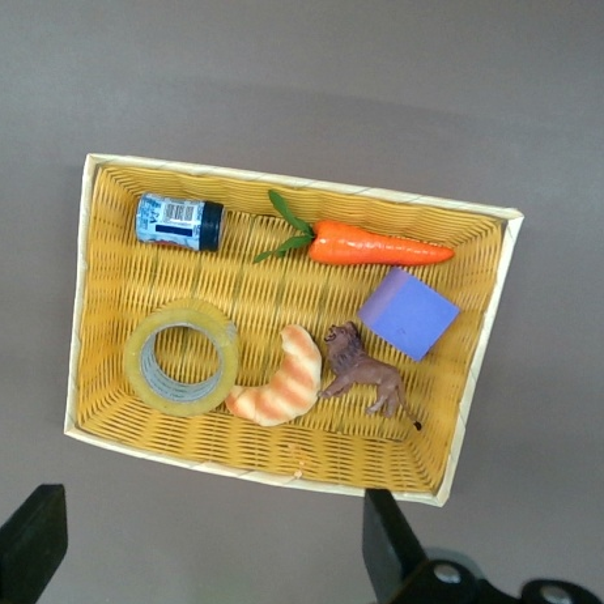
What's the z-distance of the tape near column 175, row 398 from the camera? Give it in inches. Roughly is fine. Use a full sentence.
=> The camera depth at the tape near column 175, row 398 is 20 inches.
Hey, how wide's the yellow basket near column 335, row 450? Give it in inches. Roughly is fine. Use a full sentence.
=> In reality, the yellow basket near column 335, row 450 is 15 inches wide.
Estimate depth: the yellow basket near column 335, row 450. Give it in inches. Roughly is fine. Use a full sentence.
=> Relative to the camera, the yellow basket near column 335, row 450 sits at a depth of 21 inches.
